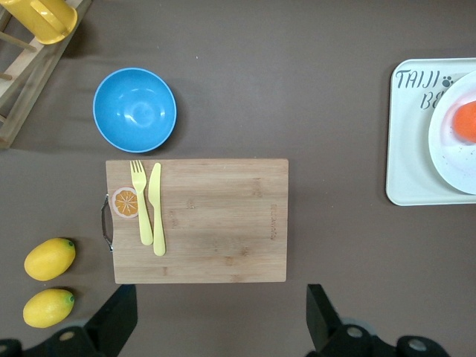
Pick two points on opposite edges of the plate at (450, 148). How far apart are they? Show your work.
Physical size: about 18.1 cm
Edges: (452, 86), (452, 185)
Size in the image = 185 - 86 = 99 px
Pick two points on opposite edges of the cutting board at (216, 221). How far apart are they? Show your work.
Physical size: about 32.2 cm
Edges: (112, 221), (286, 221)
Size in the image = 286 - 112 = 174 px
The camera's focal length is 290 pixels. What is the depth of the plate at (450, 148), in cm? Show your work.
Depth = focal length * physical size / size in the image = 290 * 18.1 / 99 = 53.0 cm
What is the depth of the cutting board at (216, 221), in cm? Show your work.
Depth = focal length * physical size / size in the image = 290 * 32.2 / 174 = 53.7 cm
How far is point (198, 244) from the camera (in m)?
0.541
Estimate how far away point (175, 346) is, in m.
0.584
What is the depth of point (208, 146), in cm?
52.9
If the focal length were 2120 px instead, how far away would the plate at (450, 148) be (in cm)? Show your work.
Depth = focal length * physical size / size in the image = 2120 * 18.1 / 99 = 387.6 cm
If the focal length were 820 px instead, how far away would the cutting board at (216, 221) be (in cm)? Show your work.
Depth = focal length * physical size / size in the image = 820 * 32.2 / 174 = 151.7 cm
